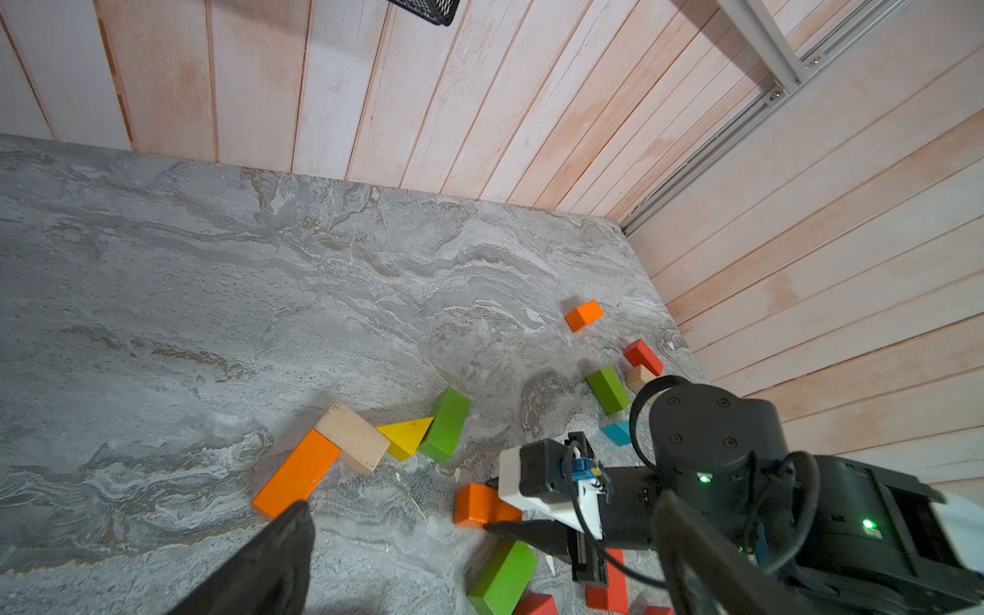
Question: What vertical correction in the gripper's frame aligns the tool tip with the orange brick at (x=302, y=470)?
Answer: Move the gripper 12.7cm down.

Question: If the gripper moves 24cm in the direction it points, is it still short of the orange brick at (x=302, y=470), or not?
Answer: No.

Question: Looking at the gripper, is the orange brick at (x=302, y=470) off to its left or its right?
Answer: Confirmed: left.

